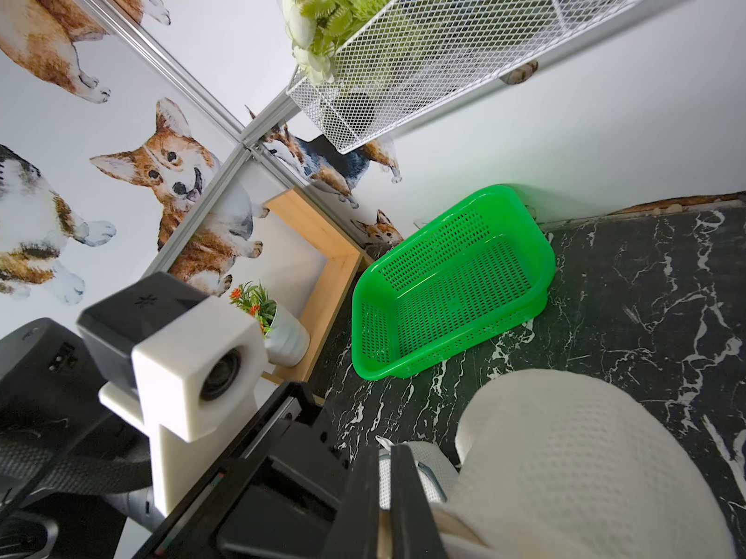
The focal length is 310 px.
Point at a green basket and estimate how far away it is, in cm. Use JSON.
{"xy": [461, 282], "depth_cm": 64.3}
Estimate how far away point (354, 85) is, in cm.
37.4
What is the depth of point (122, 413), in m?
0.111
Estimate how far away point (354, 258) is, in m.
0.831
